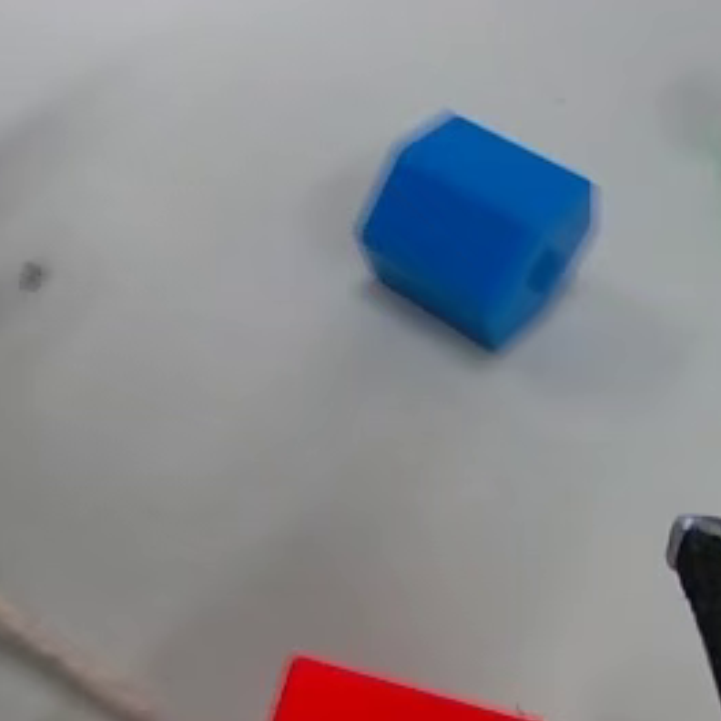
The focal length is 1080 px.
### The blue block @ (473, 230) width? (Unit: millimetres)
~36 millimetres

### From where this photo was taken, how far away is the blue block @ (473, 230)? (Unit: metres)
~0.173 metres

